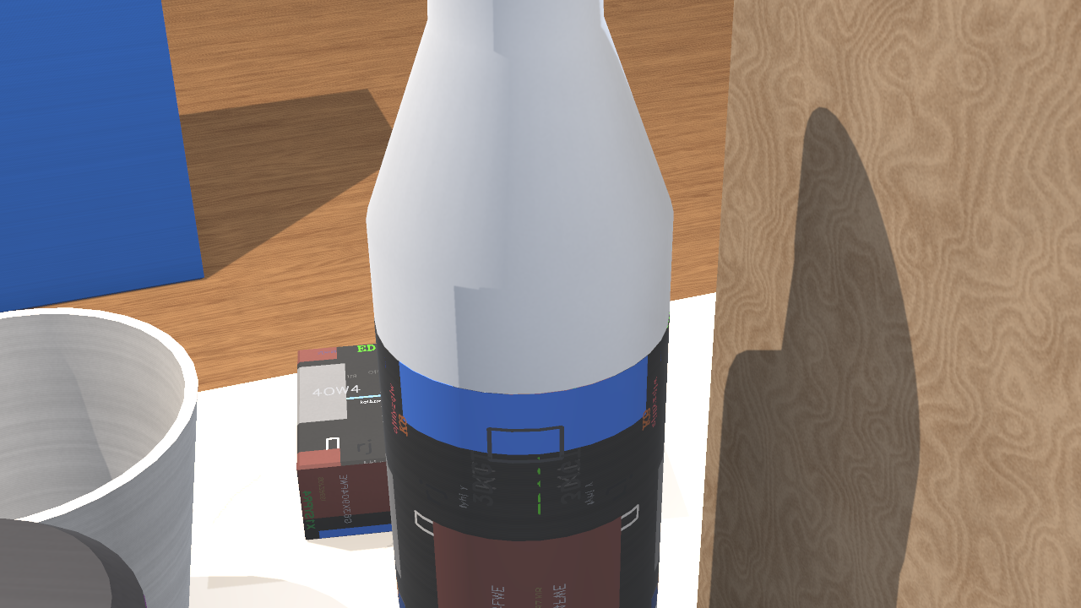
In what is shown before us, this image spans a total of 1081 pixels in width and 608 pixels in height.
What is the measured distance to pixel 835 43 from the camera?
0.253 metres

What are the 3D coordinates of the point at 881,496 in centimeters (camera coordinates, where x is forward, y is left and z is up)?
(27.4, -6.5, -3.7)

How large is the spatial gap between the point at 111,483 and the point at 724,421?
0.135m

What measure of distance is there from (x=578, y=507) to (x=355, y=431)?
0.135 m

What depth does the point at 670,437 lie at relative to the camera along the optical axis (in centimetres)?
44.5

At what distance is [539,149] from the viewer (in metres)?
0.250

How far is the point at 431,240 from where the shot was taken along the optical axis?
0.258 m

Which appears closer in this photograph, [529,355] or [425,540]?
[529,355]

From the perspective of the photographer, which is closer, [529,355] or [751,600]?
[529,355]

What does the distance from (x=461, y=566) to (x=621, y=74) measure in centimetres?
10.5

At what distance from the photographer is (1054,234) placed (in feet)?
0.700

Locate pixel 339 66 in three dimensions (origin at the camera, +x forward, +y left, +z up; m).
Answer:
(2.311, 0.324, 0.384)

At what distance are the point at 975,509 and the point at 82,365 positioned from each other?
0.227m

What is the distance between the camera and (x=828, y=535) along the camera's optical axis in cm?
29.6

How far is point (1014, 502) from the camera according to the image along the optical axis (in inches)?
9.32

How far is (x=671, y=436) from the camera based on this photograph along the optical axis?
1.463ft

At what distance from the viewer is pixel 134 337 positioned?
1.171ft

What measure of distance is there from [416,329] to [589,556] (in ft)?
0.203

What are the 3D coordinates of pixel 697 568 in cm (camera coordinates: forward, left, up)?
(39.4, -4.3, -7.3)

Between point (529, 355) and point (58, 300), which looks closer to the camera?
point (529, 355)

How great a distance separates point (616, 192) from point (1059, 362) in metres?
0.082

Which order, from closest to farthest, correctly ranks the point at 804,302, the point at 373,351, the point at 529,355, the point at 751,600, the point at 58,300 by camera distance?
the point at 529,355
the point at 804,302
the point at 751,600
the point at 373,351
the point at 58,300

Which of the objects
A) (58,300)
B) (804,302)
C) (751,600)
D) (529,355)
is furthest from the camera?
(58,300)
